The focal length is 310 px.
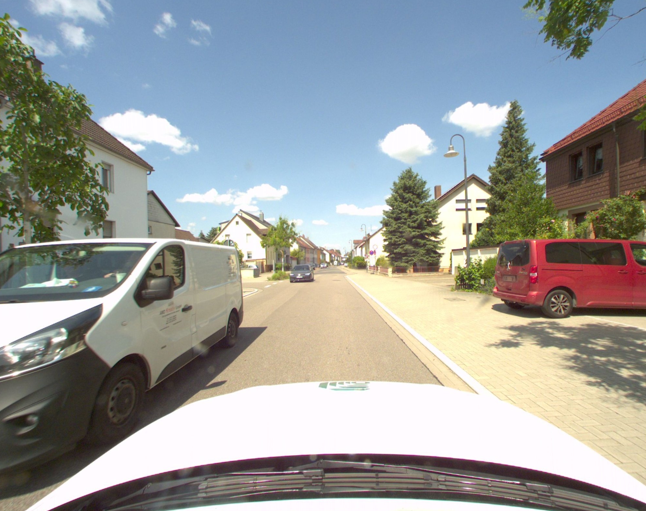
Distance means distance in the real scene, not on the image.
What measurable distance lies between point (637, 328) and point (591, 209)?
27.1ft

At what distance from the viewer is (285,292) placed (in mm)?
17658

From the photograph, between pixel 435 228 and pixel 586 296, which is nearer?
pixel 586 296

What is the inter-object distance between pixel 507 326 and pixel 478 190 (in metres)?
33.6

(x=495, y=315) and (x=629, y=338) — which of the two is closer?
(x=629, y=338)

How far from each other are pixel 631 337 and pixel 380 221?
27.5 metres

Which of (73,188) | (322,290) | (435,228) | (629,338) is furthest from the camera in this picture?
(435,228)

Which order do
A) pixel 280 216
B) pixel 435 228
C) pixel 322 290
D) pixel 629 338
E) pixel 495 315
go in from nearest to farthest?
pixel 629 338 → pixel 495 315 → pixel 322 290 → pixel 435 228 → pixel 280 216

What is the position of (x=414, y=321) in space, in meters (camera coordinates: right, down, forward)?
(2.34, 1.66, 7.83)

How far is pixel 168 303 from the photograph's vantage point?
3.81m

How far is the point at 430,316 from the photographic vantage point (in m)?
8.35

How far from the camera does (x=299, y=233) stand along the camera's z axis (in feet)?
117

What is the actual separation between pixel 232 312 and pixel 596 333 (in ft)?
22.4

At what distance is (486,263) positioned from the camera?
12.9 meters

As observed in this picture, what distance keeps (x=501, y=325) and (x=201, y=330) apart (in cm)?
614

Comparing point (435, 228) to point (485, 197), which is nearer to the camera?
point (435, 228)

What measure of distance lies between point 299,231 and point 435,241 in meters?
14.7

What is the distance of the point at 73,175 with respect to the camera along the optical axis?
20.9 feet

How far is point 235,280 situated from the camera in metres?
6.34

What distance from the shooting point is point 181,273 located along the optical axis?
4232 mm

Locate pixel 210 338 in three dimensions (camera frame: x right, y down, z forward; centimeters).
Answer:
(-174, 128, 502)

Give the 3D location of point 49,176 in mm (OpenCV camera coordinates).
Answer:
(-4961, -1419, 6068)

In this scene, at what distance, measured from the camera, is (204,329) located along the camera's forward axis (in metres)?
4.70
